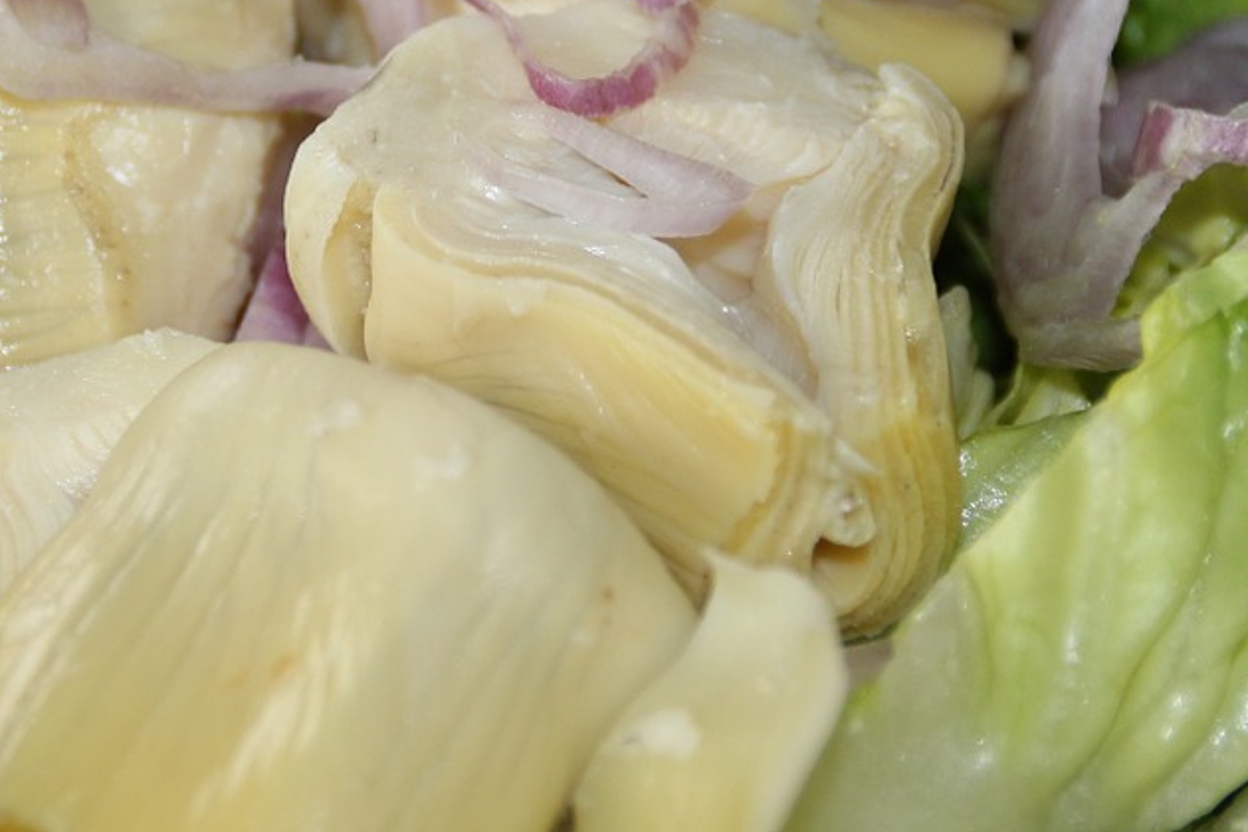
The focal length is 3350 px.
Q: I want to know how far the halved artichoke heart located at 666,329 is from the camera. Answer in a sentence.
A: The camera sees the halved artichoke heart located at 666,329 at a depth of 19.8 cm.
Q: I want to know how far the shredded lettuce located at 1120,611 is from the camera. Answer in a sentence.
A: The camera sees the shredded lettuce located at 1120,611 at a depth of 20.4 cm.
Q: How long is the halved artichoke heart located at 666,329, measured along its longest visible side? Answer in a sentence.
A: Judging from the image, the halved artichoke heart located at 666,329 is about 4.3 cm long.
